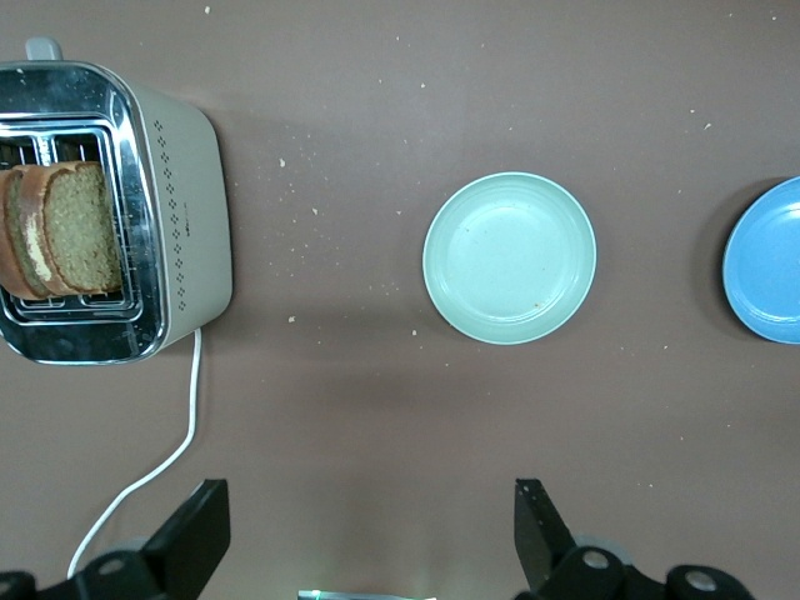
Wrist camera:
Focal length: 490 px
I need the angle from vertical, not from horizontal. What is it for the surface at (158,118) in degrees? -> 1
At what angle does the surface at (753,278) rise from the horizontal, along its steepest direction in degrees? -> 3
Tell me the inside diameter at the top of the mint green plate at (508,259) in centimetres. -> 19
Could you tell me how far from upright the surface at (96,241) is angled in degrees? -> 4
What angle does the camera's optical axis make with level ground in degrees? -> 78
